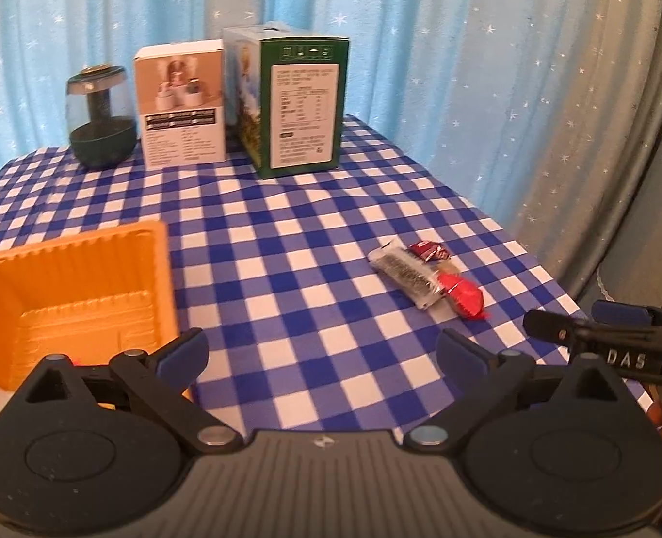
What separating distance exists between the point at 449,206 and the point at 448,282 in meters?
0.20

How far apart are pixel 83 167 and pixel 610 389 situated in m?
0.70

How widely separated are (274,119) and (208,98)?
0.12 m

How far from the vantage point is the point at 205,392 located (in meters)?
0.27

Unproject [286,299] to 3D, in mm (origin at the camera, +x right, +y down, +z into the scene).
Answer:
(-42, 29, 348)

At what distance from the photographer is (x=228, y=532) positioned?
40 mm

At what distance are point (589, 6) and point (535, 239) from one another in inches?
32.64

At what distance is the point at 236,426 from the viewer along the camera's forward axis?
0.814 feet

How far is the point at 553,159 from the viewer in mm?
974

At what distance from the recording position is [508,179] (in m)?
0.99

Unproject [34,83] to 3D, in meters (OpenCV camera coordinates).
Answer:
(-0.759, -0.457, 0.598)

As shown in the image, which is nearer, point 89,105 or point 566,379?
point 566,379

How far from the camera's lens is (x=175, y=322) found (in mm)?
235

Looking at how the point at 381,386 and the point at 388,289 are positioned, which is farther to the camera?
the point at 388,289

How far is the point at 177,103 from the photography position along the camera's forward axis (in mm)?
458

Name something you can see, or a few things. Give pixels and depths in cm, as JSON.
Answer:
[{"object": "orange tray", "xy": [158, 276], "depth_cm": 26.5}, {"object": "dark round jar", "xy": [101, 123], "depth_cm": 47.6}, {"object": "white bar wrapper", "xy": [405, 275], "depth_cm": 36.3}, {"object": "dark red sweet", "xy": [427, 252], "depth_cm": 40.2}, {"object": "green box", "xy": [301, 107], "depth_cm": 45.6}, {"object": "bright red packet", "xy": [463, 298], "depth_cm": 31.5}]

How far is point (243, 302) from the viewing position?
1.112 feet

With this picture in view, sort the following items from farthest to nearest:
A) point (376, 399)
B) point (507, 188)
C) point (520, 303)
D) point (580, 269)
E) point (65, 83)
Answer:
point (580, 269)
point (507, 188)
point (65, 83)
point (520, 303)
point (376, 399)
